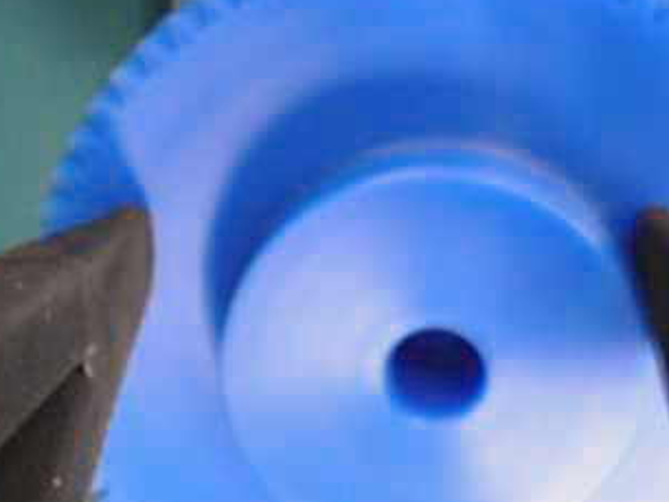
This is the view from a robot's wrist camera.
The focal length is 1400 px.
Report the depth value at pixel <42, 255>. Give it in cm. about 14.1 cm
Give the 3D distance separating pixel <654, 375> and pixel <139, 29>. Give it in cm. about 13.4 cm
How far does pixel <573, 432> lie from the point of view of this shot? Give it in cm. about 16.7 cm
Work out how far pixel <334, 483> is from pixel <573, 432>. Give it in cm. about 2.9 cm
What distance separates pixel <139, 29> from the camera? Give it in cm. about 26.1 cm
